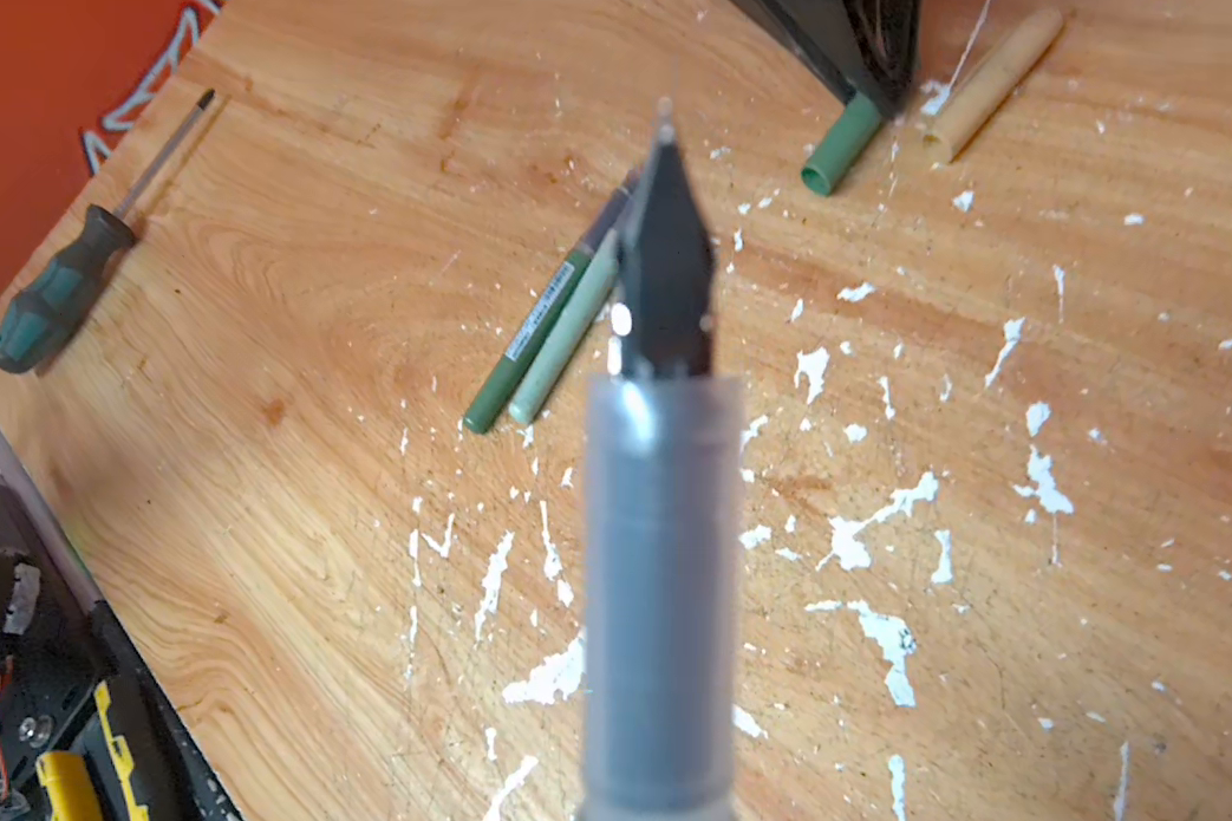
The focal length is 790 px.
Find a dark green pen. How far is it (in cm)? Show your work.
Pixel: (527, 343)
Edges: (471, 431), (632, 171)
Size in the image = √((632 − 471)² + (431 − 171)²) = 306 px
Real size ≈ 11.9 cm
Depth = focal length × real size / size in the image = 790 × 11.9 / 306 = 30.7 cm
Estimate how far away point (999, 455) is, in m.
0.230
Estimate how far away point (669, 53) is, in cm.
35.7
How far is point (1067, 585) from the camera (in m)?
0.210
